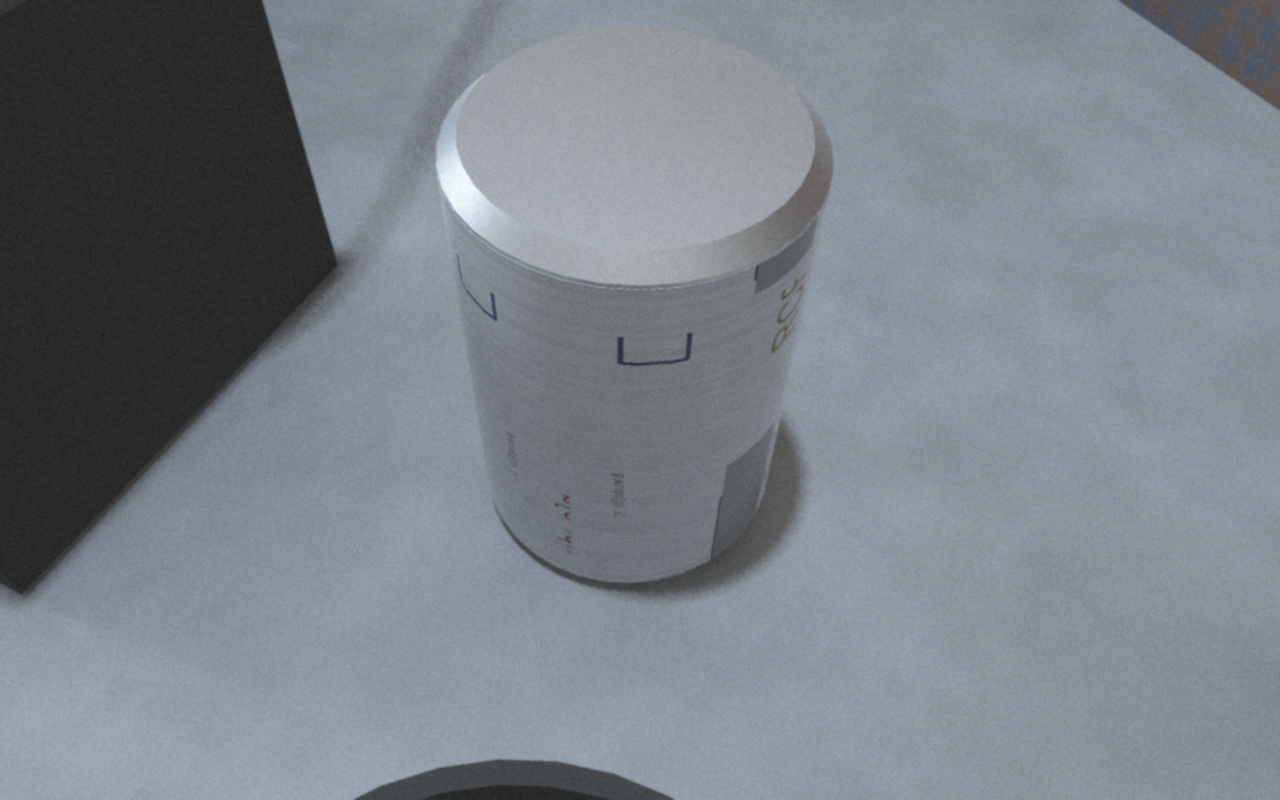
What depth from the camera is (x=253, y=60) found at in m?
0.252

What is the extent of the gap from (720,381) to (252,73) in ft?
0.484

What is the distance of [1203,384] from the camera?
29.7 centimetres

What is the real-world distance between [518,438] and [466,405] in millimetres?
74

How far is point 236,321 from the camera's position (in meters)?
0.281

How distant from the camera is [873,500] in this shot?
10.62 inches

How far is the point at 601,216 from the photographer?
17.3 cm

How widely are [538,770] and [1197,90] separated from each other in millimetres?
385

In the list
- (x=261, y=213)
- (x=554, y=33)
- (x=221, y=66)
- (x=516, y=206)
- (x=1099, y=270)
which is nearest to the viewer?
(x=516, y=206)

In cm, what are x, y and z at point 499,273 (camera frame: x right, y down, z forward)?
(-2.4, -2.2, 17.8)

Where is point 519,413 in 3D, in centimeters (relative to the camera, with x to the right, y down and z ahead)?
(-2.5, 0.3, 20.8)

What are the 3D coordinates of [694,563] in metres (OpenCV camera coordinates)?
(0.013, 0.040, 0.249)

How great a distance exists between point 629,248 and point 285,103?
0.476 feet

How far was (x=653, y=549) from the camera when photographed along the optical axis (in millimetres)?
237

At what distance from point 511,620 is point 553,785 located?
128 mm

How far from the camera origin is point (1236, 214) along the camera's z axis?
13.57 inches

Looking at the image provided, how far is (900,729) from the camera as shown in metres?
0.231

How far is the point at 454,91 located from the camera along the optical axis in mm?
377

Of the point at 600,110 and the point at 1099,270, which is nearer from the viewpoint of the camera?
the point at 600,110

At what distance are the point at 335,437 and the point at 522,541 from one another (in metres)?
0.064

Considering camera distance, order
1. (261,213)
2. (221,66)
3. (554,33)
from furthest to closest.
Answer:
(554,33) → (261,213) → (221,66)

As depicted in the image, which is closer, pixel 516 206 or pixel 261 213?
pixel 516 206
